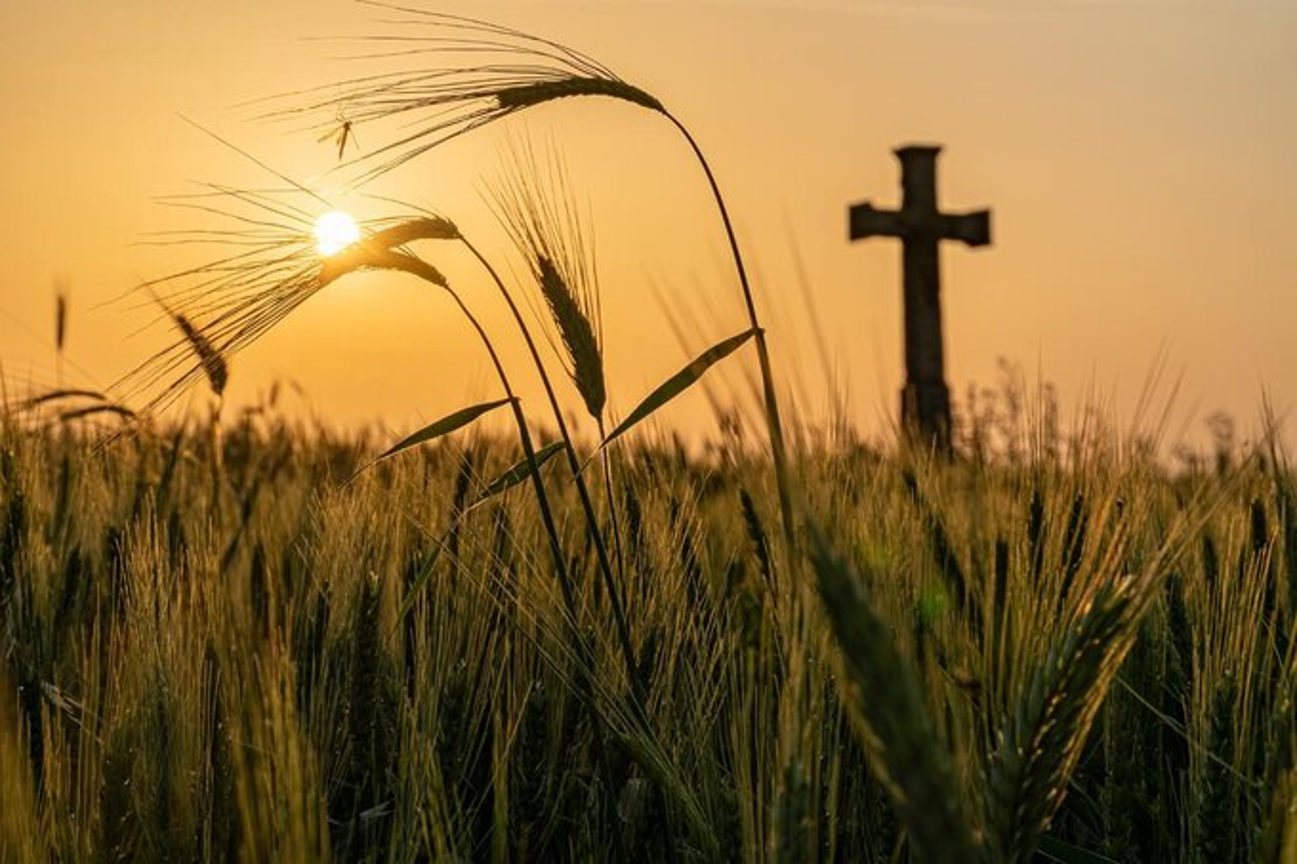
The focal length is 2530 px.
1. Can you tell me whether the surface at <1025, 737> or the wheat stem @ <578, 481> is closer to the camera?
The surface at <1025, 737> is nearer.
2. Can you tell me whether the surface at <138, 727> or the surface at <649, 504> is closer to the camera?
The surface at <138, 727> is nearer.
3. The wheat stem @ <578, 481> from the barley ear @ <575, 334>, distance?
Around 0.08 m.
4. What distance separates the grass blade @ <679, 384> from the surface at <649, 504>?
0.23 m or so.
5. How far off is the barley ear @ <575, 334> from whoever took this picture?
Maybe 1.25 m.
